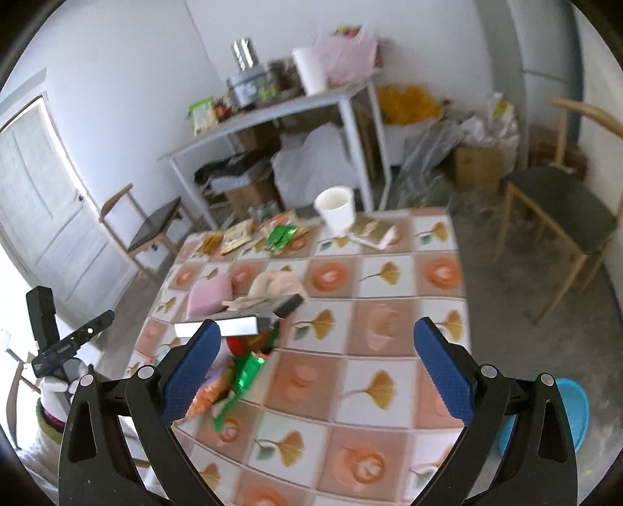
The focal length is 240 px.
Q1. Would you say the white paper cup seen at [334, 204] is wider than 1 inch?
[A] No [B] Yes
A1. [B] Yes

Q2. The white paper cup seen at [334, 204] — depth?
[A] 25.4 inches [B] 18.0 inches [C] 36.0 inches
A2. [B] 18.0 inches

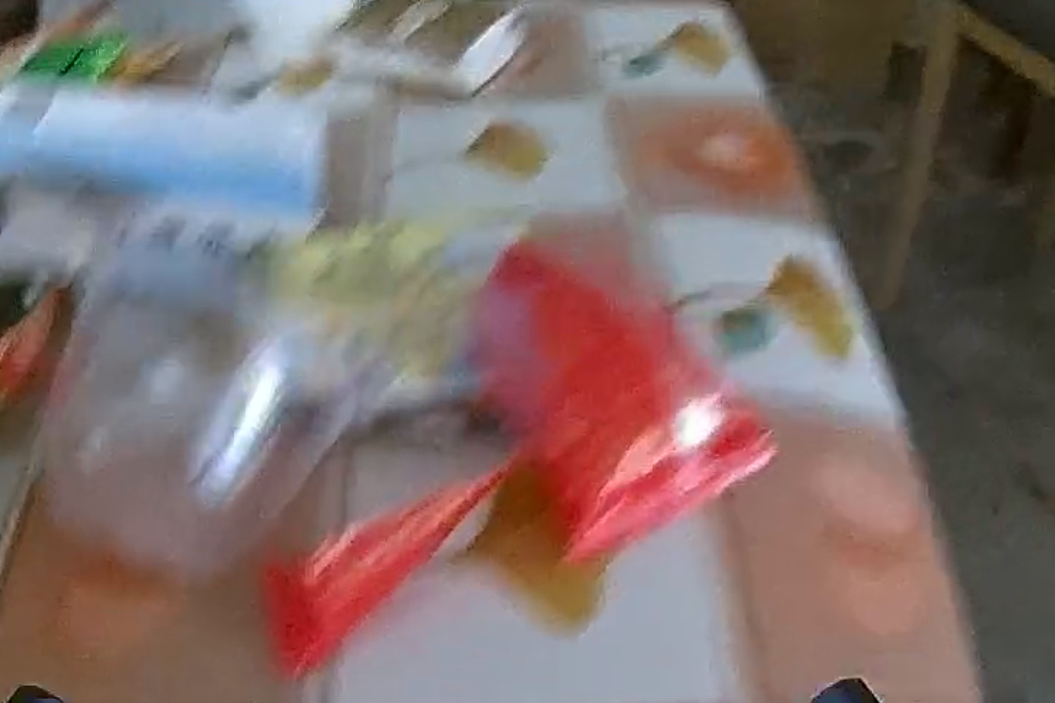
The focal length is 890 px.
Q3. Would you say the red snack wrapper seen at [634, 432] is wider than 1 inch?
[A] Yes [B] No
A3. [A] Yes

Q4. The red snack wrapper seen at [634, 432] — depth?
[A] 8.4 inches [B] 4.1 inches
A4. [A] 8.4 inches

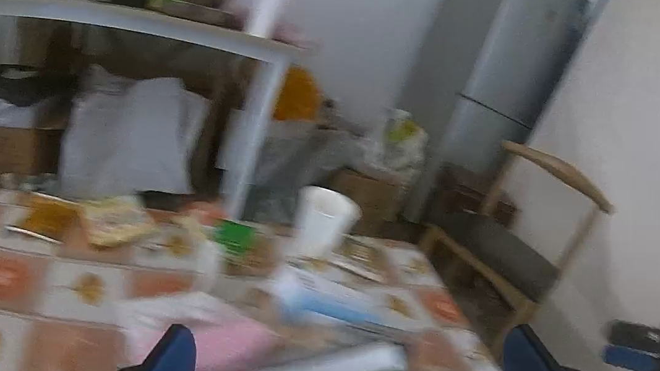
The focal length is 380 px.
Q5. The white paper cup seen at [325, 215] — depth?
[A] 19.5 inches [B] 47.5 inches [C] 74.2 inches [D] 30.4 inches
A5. [A] 19.5 inches

